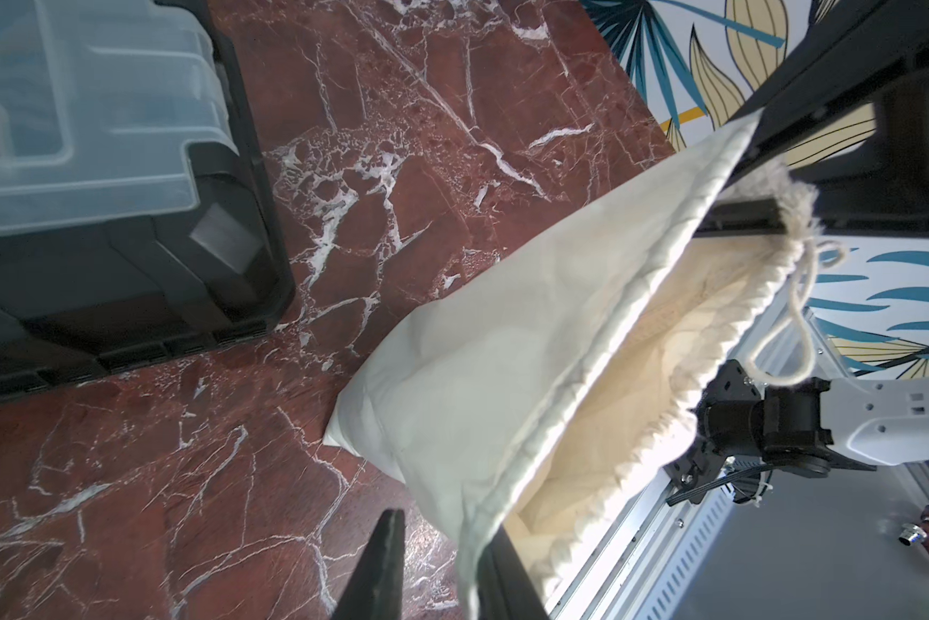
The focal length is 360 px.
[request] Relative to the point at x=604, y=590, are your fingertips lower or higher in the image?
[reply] Higher
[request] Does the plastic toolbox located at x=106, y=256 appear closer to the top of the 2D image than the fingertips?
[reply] Yes
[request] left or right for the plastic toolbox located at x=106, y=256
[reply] Left
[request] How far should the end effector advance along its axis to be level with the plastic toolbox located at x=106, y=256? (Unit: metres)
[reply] About 0.088 m
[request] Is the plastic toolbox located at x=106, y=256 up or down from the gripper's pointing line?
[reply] Up
